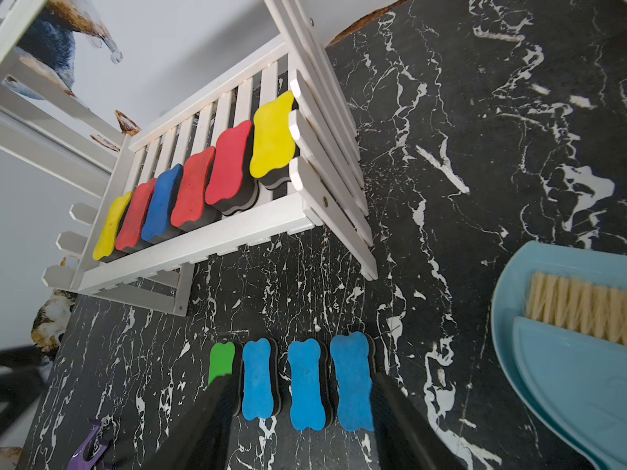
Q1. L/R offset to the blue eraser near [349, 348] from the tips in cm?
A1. right 4 cm

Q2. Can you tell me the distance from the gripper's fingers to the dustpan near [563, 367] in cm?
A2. 19 cm

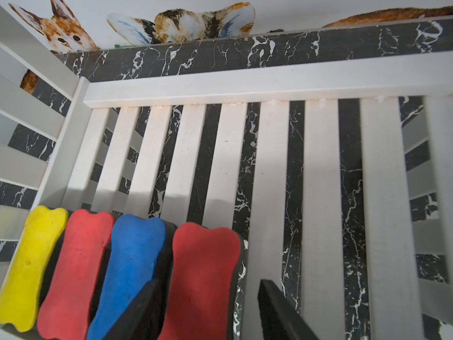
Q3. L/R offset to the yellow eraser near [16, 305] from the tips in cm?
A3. left 12 cm

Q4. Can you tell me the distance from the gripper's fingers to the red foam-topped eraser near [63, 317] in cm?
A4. 9 cm

